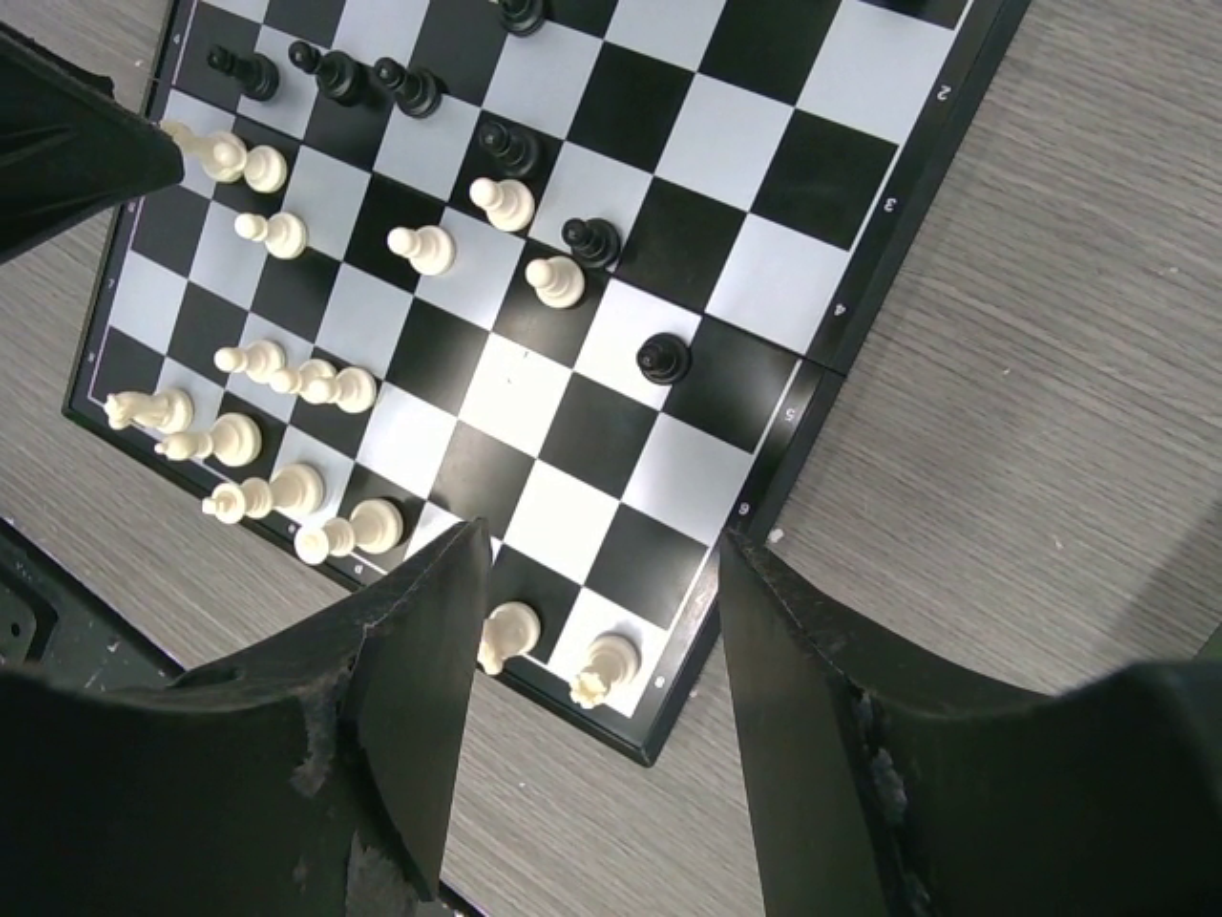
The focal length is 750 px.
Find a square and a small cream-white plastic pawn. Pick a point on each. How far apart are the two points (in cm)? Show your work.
Square: pixel (562, 520), depth ≈ 24.4 cm
Small cream-white plastic pawn: pixel (510, 629), depth ≈ 24.0 cm
Difference in the image plane ≈ 3.8 cm
Depth difference = 24.4 − 24.0 = 0.4 cm
Straight-line distance = √(difference in the image plane² + depth difference²) = √(3.8² + 0.4²) = 3.8 cm
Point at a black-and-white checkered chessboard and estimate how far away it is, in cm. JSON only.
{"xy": [760, 144], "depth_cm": 21.5}
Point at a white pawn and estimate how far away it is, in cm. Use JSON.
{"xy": [506, 201], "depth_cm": 22.8}
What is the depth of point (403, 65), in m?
0.25
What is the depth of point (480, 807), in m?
0.28
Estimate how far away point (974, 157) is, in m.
0.21
